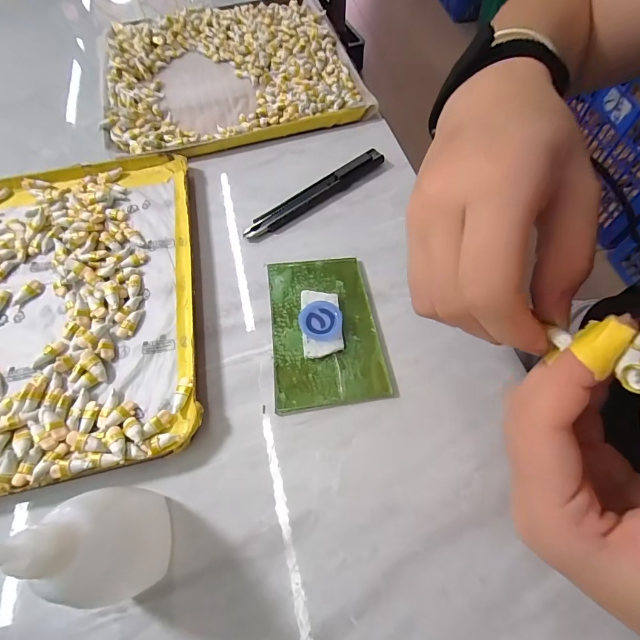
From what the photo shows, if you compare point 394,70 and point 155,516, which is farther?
point 394,70

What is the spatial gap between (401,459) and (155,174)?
293mm

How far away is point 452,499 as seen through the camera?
18.8 centimetres

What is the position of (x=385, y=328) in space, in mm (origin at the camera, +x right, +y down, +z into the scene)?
(42, 6, 236)

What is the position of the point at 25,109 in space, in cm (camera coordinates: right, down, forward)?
(-30.0, -21.5, 37.0)

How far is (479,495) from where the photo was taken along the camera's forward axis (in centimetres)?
18.8

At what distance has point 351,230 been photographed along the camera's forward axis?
0.910ft

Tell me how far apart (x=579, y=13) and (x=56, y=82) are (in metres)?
0.466

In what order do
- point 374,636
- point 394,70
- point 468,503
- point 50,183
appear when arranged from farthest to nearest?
point 394,70
point 50,183
point 468,503
point 374,636

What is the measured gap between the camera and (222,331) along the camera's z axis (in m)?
0.240

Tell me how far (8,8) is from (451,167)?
0.609 metres

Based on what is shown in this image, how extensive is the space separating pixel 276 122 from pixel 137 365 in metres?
0.238

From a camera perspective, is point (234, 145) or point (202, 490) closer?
point (202, 490)

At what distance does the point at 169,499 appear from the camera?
0.633 feet

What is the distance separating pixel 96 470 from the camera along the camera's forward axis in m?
0.188

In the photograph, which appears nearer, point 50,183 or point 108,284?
point 108,284

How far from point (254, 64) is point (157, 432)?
0.361m

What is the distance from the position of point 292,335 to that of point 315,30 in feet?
1.109

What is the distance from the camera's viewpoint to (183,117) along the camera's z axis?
0.348m

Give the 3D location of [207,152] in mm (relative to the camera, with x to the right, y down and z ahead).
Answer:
(-98, -146, 316)

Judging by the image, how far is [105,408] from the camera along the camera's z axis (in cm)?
21.0

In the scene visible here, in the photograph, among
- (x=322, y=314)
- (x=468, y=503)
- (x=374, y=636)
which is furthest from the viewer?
(x=322, y=314)

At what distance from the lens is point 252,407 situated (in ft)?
0.705
